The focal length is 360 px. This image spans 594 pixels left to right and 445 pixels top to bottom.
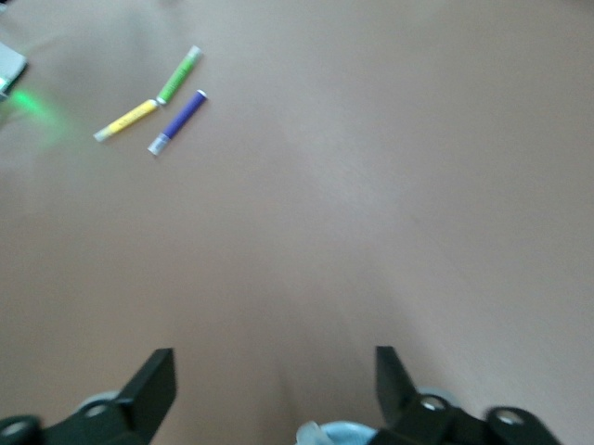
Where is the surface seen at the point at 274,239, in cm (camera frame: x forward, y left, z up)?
(42.2, 2.9, -1.8)

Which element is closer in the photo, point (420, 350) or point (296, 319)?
point (420, 350)

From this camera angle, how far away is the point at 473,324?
30.6cm

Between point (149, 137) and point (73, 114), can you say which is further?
point (73, 114)

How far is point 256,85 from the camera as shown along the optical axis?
570mm

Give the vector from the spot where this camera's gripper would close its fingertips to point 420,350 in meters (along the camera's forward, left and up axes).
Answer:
(0.147, -0.117, -0.051)

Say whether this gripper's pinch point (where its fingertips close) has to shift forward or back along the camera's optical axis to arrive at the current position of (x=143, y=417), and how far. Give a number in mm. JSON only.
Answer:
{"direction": "back", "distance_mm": 44}

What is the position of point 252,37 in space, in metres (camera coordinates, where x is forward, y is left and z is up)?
(0.640, 0.083, 0.335)

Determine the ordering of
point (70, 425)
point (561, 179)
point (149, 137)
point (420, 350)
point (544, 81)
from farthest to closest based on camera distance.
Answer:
point (149, 137), point (544, 81), point (561, 179), point (420, 350), point (70, 425)

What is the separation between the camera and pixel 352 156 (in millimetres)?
435

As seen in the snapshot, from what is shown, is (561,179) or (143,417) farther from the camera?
(561,179)

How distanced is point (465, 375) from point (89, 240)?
0.532 meters

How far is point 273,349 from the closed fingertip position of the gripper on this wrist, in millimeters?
209

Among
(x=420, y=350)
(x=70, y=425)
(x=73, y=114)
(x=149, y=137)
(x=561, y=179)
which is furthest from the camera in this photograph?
(x=73, y=114)

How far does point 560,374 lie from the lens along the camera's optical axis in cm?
26.9

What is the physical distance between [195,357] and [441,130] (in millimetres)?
373

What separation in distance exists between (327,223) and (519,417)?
31.7 cm

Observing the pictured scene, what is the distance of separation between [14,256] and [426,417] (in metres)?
0.719

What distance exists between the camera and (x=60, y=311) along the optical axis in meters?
0.499

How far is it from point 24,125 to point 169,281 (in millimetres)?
673

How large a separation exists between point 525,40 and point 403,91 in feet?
0.485

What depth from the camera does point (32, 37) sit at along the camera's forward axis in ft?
3.551

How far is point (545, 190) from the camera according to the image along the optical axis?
334mm

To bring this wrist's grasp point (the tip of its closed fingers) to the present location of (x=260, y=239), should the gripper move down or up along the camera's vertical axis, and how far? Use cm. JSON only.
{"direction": "up", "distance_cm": 4.1}

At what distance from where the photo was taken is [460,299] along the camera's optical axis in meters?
0.318

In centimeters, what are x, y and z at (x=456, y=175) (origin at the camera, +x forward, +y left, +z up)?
(37.5, -16.4, 5.1)

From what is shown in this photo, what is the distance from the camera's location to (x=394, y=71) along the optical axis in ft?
1.557
